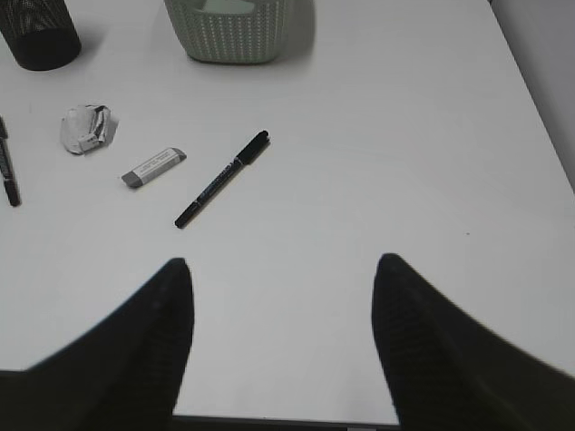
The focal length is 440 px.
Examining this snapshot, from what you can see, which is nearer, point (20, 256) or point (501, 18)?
point (20, 256)

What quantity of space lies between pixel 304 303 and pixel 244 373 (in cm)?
7.0

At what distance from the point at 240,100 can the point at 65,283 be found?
0.260 m

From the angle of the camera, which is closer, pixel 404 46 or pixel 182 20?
pixel 182 20

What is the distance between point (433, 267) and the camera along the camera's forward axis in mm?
380

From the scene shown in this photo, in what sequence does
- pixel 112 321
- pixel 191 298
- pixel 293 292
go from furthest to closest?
pixel 293 292 > pixel 191 298 > pixel 112 321

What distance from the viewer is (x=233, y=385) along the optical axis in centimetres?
32.5

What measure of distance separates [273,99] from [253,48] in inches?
2.59

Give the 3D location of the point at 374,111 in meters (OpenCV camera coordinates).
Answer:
(0.097, -0.116, 0.492)

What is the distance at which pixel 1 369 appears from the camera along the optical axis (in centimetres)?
33.0

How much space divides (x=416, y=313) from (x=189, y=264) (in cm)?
31.0

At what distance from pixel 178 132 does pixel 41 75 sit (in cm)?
19.5

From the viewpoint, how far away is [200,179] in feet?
1.421

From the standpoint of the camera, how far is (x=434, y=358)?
0.264 ft

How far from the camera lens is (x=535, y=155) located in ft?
1.494

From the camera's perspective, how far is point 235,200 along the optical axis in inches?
16.47

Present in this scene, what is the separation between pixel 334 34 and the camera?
57.5 centimetres

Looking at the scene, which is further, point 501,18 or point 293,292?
point 501,18

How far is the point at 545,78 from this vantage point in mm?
513

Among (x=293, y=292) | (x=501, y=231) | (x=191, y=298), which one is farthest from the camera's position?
(x=501, y=231)

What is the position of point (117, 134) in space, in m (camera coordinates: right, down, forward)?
(-0.178, -0.085, 0.467)

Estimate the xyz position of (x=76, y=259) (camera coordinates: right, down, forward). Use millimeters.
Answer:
(-178, 37, 382)

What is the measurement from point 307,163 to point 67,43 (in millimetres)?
327
